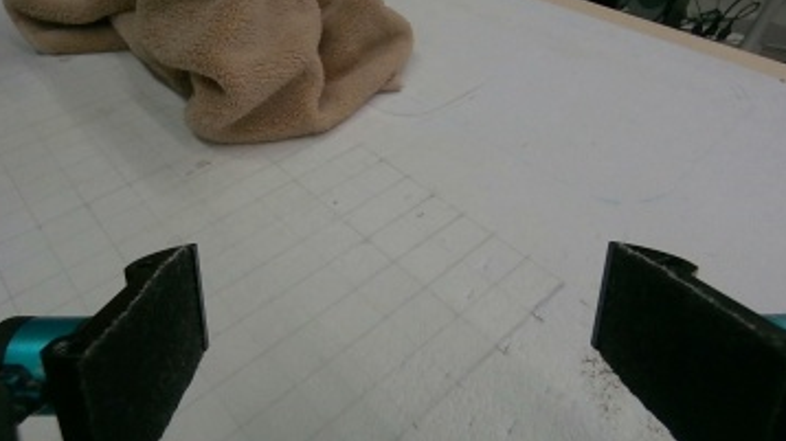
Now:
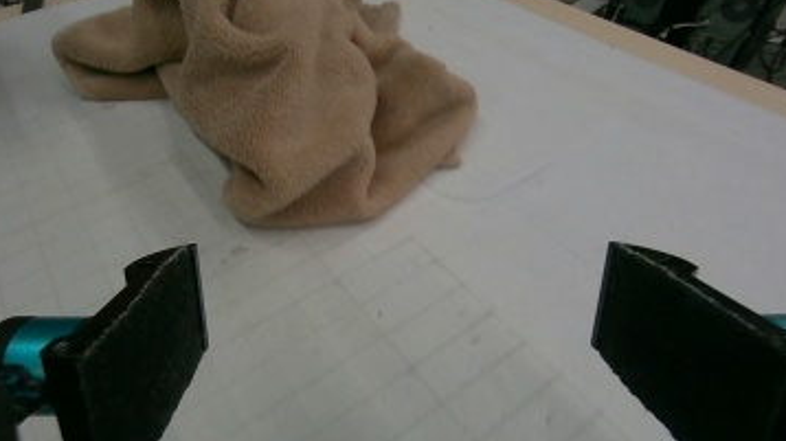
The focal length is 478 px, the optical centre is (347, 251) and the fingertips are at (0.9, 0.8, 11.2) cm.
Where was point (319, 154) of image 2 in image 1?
[273, 65]
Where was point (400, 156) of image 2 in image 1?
[346, 79]
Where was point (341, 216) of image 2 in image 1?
[296, 127]
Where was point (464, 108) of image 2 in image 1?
[401, 40]
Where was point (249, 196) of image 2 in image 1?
[209, 106]
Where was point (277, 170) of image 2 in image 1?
[235, 75]
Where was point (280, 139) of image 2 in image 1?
[236, 48]
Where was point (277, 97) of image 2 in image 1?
[231, 11]
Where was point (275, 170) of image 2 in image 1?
[233, 75]
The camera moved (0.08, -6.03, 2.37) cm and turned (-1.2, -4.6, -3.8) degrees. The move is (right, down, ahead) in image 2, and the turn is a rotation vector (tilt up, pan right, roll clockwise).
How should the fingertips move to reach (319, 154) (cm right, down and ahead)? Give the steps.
Match in image 1: (273, 65)
Lens distortion: small
Corrected for the turn = (273, 65) rotated by (1.2, 4.6, 3.8) degrees = (324, 52)
Disparity in y = 52 - 154 = -102 px
Pixels from centre = 52 - 251 = -199 px
Depth = (focal length * move down - pixels from centre * move ahead) / disparity = (478 * (-6.03) - (-199) * 2.37) / (-102) = (-2882.34 - (-471.63)) / (-102) = -2410.71 / (-102) = 23.6 cm
Right of the camera = (x - centre x) * depth / focal length = (319 - 347) * 23.6 / 478 = -1.4 cm
Down from the camera = (y - centre y) * depth / focal length = (154 - 251) * 23.6 / 478 = -4.8 cm
Offset = (right, down, depth) - fingertips = (-1.4, -4.8, 23.6) - (0.9, 0.8, 11.2) = (-2.3, -5.6, 12.4) cm
Is that point where the fingertips would close? no
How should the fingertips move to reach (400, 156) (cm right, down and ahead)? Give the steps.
Match in image 1: (346, 79)
Lens distortion: small
Corrected for the turn = (346, 79) rotated by (1.2, 4.6, 3.8) degrees = (396, 68)
Disparity in y = 68 - 156 = -88 px
Pixels from centre = 68 - 251 = -183 px
Depth = (focal length * move down - pixels from centre * move ahead) / disparity = (478 * (-6.03) - (-183) * 2.37) / (-88) = (-2882.34 - (-433.71)) / (-88) = -2448.63 / (-88) = 27.8 cm
Right of the camera = (x - centre x) * depth / focal length = (400 - 347) * 27.8 / 478 = 3.1 cm
Down from the camera = (y - centre y) * depth / focal length = (156 - 251) * 27.8 / 478 = -5.5 cm
Offset = (right, down, depth) - fingertips = (3.1, -5.5, 27.8) - (0.9, 0.8, 11.2) = (2.2, -6.3, 16.6) cm
Is that point where the fingertips would close? no
